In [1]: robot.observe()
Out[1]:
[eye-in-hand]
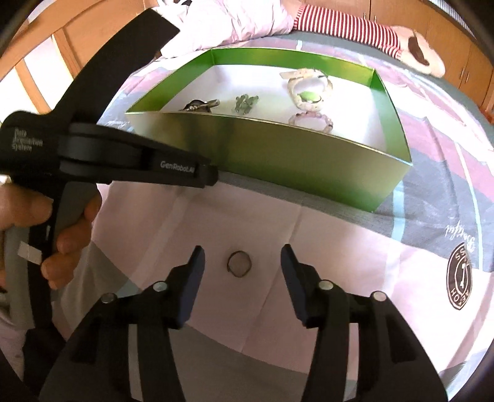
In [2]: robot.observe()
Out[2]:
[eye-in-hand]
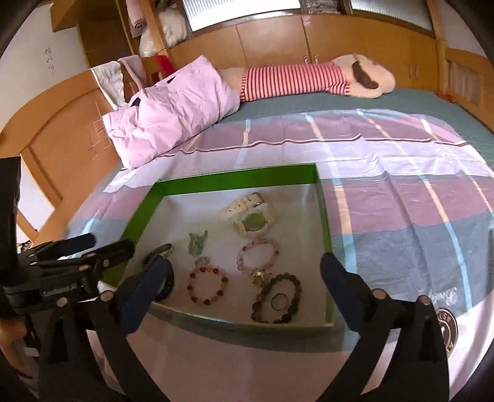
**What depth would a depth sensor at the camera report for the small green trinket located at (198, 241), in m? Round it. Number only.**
0.29

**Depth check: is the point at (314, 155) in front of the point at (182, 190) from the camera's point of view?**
No

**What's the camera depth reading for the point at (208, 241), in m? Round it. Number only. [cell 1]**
0.16

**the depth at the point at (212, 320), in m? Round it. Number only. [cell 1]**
0.13

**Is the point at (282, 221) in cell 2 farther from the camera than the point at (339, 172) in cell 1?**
Yes

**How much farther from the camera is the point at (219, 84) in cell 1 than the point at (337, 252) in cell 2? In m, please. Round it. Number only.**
0.08

